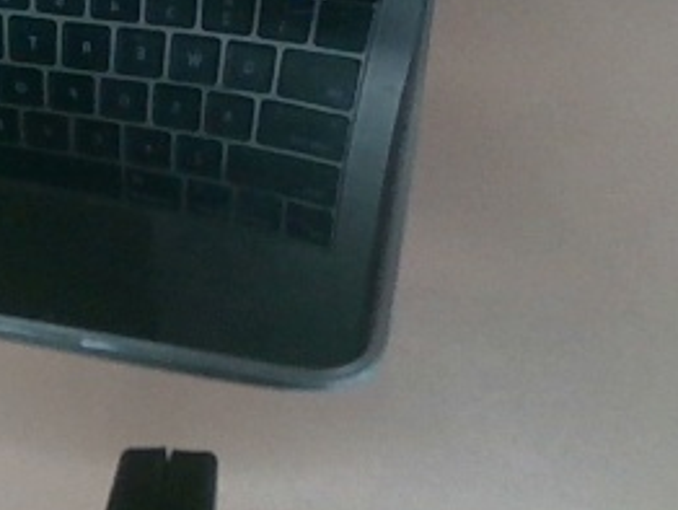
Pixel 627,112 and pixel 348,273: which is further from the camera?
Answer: pixel 627,112
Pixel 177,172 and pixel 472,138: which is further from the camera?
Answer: pixel 472,138
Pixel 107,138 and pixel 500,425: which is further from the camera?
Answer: pixel 500,425
